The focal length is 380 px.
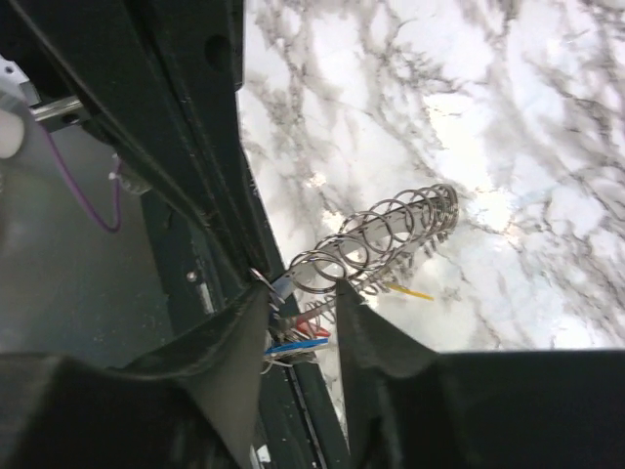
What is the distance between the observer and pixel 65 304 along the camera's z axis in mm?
535

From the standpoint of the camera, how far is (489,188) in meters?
0.332

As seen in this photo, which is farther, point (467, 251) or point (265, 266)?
point (467, 251)

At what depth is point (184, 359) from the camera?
75 millimetres

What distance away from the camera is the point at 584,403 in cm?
3.1

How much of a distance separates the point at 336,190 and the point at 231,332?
31.0 cm

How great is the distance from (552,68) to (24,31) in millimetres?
369

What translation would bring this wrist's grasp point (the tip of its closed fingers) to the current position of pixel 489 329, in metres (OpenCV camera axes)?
(0.151, 0.058, 0.168)

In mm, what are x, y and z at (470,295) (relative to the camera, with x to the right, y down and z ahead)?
(133, 50, 327)

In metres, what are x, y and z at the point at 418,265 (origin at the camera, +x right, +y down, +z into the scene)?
(0.094, 0.026, 0.348)

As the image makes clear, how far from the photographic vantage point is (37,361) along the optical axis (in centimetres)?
3.5

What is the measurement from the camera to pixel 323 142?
0.405 metres

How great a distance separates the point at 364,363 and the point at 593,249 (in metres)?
0.306

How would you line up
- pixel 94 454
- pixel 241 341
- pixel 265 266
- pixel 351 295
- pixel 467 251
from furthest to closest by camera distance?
pixel 467 251 > pixel 265 266 > pixel 351 295 > pixel 241 341 > pixel 94 454

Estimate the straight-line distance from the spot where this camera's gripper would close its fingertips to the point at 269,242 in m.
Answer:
0.271

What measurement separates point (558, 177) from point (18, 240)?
73.4cm

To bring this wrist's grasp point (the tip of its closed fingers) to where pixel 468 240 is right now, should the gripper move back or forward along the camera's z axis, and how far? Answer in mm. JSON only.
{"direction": "forward", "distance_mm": 184}

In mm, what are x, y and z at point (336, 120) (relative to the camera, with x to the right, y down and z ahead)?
(22, -121, 402)

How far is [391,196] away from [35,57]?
29.7 cm

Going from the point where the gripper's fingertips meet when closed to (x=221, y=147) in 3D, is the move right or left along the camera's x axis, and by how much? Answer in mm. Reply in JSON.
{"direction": "left", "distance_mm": 22}

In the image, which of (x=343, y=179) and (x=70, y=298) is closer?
(x=343, y=179)

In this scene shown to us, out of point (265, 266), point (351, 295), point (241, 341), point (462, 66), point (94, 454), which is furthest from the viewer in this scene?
point (462, 66)

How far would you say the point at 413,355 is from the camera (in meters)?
0.076

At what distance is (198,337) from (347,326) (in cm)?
3.7

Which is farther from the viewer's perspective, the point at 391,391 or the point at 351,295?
the point at 351,295

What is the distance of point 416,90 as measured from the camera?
0.371 m

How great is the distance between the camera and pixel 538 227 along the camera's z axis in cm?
31.2
